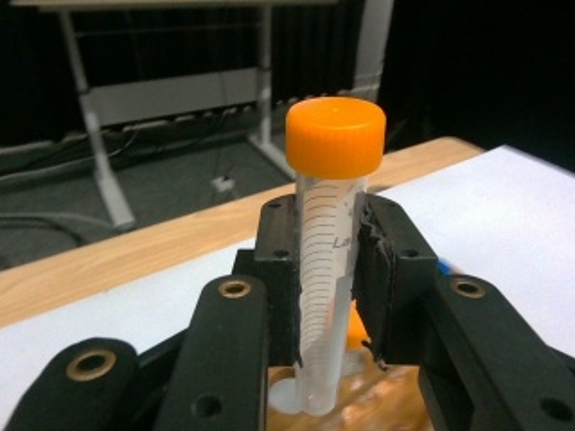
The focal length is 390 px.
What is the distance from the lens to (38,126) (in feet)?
5.937

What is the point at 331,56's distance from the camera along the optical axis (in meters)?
2.421

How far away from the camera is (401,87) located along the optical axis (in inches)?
56.12

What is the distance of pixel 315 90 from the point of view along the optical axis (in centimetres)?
249.7

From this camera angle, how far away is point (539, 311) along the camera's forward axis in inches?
13.20

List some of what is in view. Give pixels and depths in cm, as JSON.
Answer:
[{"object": "orange cap", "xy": [336, 135], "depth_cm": 6.8}]

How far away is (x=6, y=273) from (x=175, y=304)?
0.595 ft

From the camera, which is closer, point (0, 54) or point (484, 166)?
point (484, 166)

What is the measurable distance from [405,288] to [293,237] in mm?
23

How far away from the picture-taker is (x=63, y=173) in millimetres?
1701

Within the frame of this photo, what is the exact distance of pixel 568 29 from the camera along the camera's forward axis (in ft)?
2.868

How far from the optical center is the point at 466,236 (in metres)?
0.420

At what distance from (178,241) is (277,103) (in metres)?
2.100

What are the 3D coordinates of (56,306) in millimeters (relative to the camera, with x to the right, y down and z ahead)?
(-203, 80, 343)

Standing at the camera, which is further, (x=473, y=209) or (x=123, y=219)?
(x=123, y=219)

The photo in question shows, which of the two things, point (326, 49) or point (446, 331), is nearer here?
point (446, 331)

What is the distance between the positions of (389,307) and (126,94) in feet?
5.465

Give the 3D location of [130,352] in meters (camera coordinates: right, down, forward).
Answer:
(-0.023, 0.021, 0.058)
